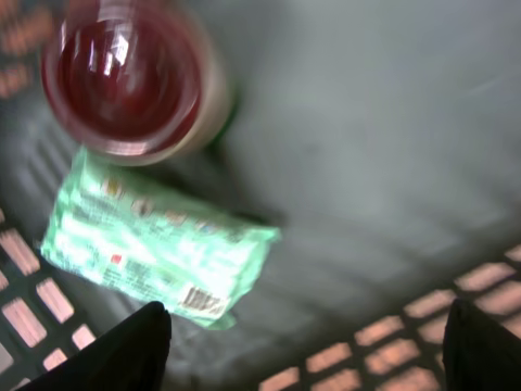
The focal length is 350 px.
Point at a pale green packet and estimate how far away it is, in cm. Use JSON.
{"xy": [137, 237], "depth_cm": 20.4}
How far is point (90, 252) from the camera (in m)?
0.205
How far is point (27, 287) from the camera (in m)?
0.202
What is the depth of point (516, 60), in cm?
22.0
